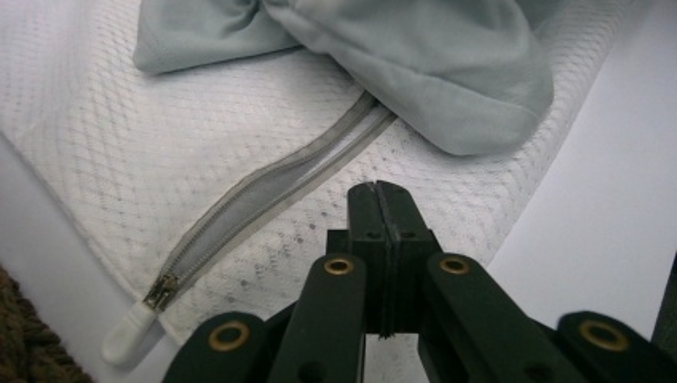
Prompt: distance from camera to point (24,47)?
A) 301 mm
B) 194 mm
Response: B

Prompt: Point (581,83) is how far from the camera?
A) 96 mm
B) 174 mm
C) 53 mm
D) 29 mm
Response: B

Prompt: What's the distance to the zipper at (264,192) from the camera position?
A) 136 mm
B) 64 mm
C) 615 mm
D) 289 mm
Response: A

Prompt: Is the gap between the camera and point (66,310) smaller than 200 mm?
A) No
B) Yes
Response: B

Prompt: I'd like the distance from the camera to point (152,130).
A) 340 mm
B) 157 mm
Response: B

Prompt: Looking at this photo, what's the depth of point (377,82)?
A) 69 mm
B) 150 mm
C) 32 mm
Response: B

